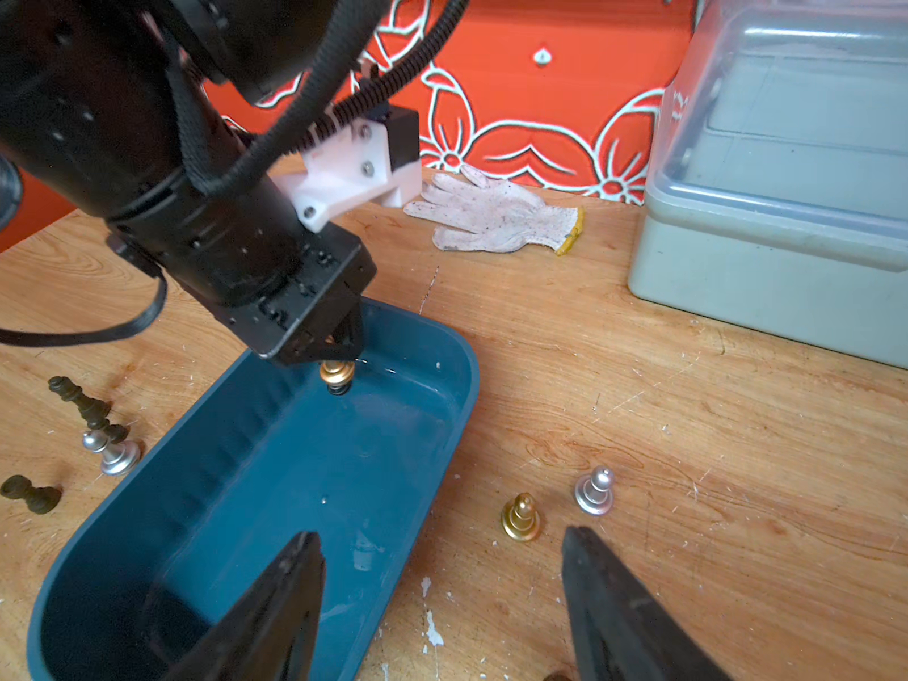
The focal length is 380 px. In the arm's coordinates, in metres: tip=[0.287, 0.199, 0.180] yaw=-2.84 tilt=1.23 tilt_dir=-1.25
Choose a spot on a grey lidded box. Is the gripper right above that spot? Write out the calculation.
Grey lidded box: pixel (818, 236)
Where the gripper would land: (458, 647)
Offset right in the image ~ 0.248 m
Offset up in the image ~ 0.194 m
Image right, in the arm's axes = (cos(yaw), sin(yaw)) = (cos(-2.84), sin(-2.84)) = (-0.955, -0.297)
Image up, in the arm's axes = (-sin(yaw), cos(yaw)) = (0.297, -0.955)
Move = offset right * image right + offset up * image up = 0.248 * (-0.955, -0.297) + 0.194 * (0.297, -0.955) = (-0.179, -0.259) m
Goal = tip + move = (0.287, 0.199) + (-0.179, -0.259) = (0.108, -0.060) m
Length of the move = sqrt((-0.179)**2 + (-0.259)**2) = 0.315 m
Lined up (within 0.02 m)? 0.315 >= 0.02, so no
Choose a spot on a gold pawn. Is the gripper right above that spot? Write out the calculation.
Gold pawn: pixel (521, 518)
Where the gripper would land: (458, 647)
Offset right in the image ~ 0.041 m
Offset up in the image ~ 0.058 m
Image right, in the arm's axes = (cos(yaw), sin(yaw)) = (cos(-2.84), sin(-2.84)) = (-0.955, -0.297)
Image up, in the arm's axes = (-sin(yaw), cos(yaw)) = (0.297, -0.955)
Move = offset right * image right + offset up * image up = 0.041 * (-0.955, -0.297) + 0.058 * (0.297, -0.955) = (-0.022, -0.068) m
Goal = tip + move = (0.287, 0.199) + (-0.022, -0.068) = (0.265, 0.131) m
Length of the move = sqrt((-0.022)**2 + (-0.068)**2) = 0.071 m
Lined up (within 0.02 m)? 0.071 >= 0.02, so no
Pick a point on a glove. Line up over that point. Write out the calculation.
Glove: pixel (492, 217)
Where the gripper would land: (458, 647)
Offset right in the image ~ 0.049 m
Offset up in the image ~ 0.388 m
Image right, in the arm's axes = (cos(yaw), sin(yaw)) = (cos(-2.84), sin(-2.84)) = (-0.955, -0.297)
Image up, in the arm's axes = (-sin(yaw), cos(yaw)) = (0.297, -0.955)
Move = offset right * image right + offset up * image up = 0.049 * (-0.955, -0.297) + 0.388 * (0.297, -0.955) = (0.068, -0.385) m
Goal = tip + move = (0.287, 0.199) + (0.068, -0.385) = (0.355, -0.186) m
Length of the move = sqrt(0.068**2 + (-0.385)**2) = 0.391 m
Already lined up (within 0.02 m)? 0.391 >= 0.02, so no
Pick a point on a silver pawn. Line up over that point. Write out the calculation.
Silver pawn: pixel (595, 492)
Where the gripper would land: (458, 647)
Offset right in the image ~ 0.091 m
Offset up in the image ~ 0.074 m
Image right, in the arm's axes = (cos(yaw), sin(yaw)) = (cos(-2.84), sin(-2.84)) = (-0.955, -0.297)
Image up, in the arm's axes = (-sin(yaw), cos(yaw)) = (0.297, -0.955)
Move = offset right * image right + offset up * image up = 0.091 * (-0.955, -0.297) + 0.074 * (0.297, -0.955) = (-0.065, -0.098) m
Goal = tip + move = (0.287, 0.199) + (-0.065, -0.098) = (0.222, 0.101) m
Length of the move = sqrt((-0.065)**2 + (-0.098)**2) = 0.118 m
Already lined up (within 0.02 m)? 0.118 >= 0.02, so no
